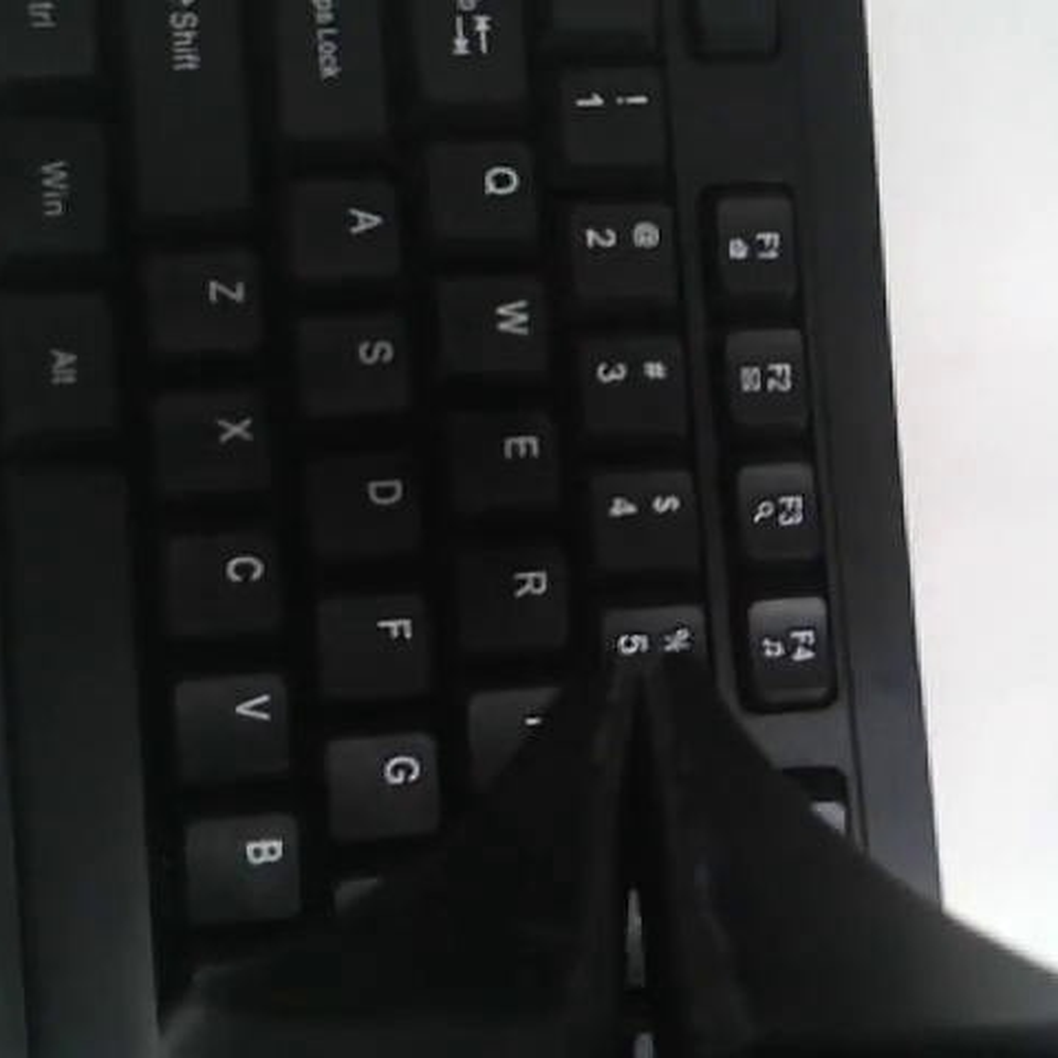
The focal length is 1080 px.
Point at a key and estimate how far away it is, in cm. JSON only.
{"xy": [239, 860], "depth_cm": 14.1}
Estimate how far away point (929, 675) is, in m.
0.172
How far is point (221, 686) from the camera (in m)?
0.142
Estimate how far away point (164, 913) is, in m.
0.141
